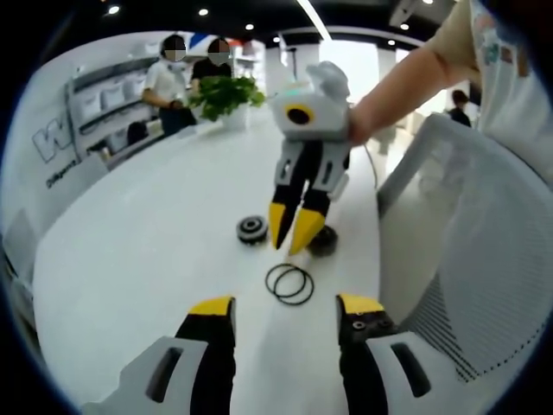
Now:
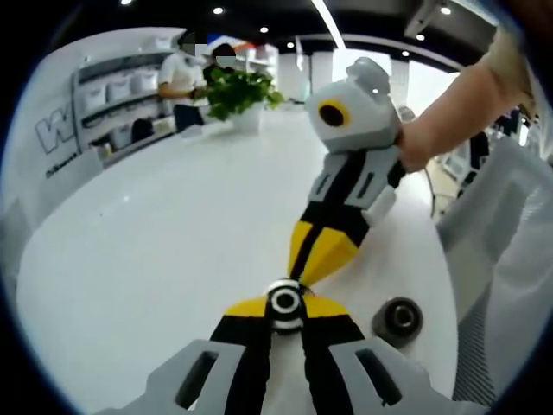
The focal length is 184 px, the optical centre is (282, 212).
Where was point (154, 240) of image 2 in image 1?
[170, 211]
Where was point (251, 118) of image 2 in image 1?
[238, 117]
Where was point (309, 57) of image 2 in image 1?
[293, 53]
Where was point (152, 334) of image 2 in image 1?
[172, 261]
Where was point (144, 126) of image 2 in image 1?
[139, 129]
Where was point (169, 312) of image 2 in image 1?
[184, 246]
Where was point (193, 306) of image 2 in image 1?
[199, 240]
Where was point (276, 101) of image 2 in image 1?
[259, 101]
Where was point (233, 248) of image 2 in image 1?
[224, 208]
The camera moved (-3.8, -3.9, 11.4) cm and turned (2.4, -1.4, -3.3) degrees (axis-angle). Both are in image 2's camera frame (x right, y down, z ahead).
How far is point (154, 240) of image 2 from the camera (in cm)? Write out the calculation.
Same point in image 1: (170, 211)
Lens distortion: too large to triangulate
Estimated depth ≈ 20.2 cm
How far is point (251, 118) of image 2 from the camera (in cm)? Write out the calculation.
Same point in image 1: (238, 117)
Lens distortion: too large to triangulate
Estimated depth ≈ 66.8 cm
